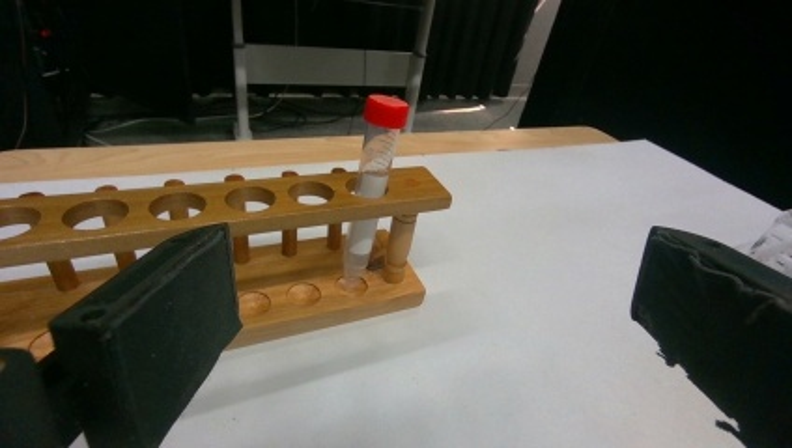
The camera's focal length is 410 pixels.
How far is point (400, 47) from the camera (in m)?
2.178
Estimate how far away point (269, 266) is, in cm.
25.7
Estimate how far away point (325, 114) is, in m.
2.047
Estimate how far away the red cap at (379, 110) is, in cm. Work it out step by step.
Actual span ≈ 1.9 cm
Endpoints: (364, 108), (405, 115)
Apparent span = √((405 − 364)² + (115 − 108)²) = 42 px
Distance from the camera = focal length × actual span ÷ apparent span = 410 × 1.9 ÷ 42 = 18.5 cm
